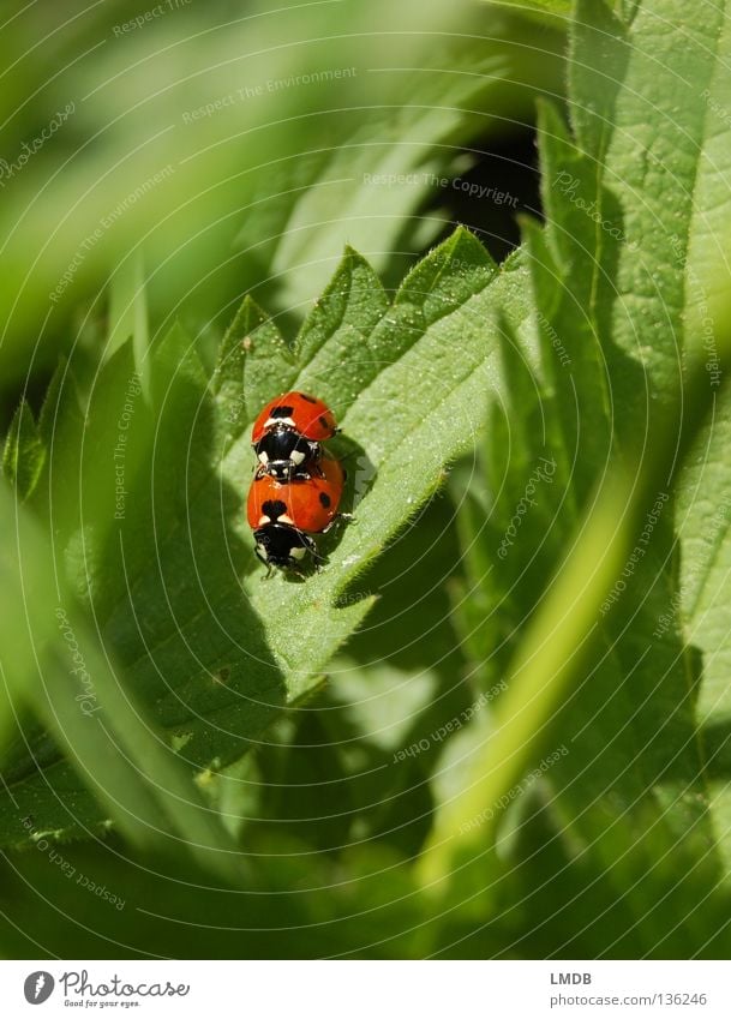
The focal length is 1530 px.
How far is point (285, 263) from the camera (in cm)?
10.9
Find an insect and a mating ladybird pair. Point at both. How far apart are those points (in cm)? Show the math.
Insect: at (293, 514), depth ≈ 9.1 cm
Mating ladybird pair: at (293, 479), depth ≈ 9.2 cm
Offset across the image ≈ 0.2 cm
Depth offset = 9.2 − 9.1 = 0.1 cm
Total distance = √(offset across the image² + depth offset²) = √(0.2² + 0.1²) = 0.2 cm
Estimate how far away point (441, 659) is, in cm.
10.0
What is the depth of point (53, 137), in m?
0.110
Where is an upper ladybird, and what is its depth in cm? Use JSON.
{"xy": [292, 435], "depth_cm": 9.0}
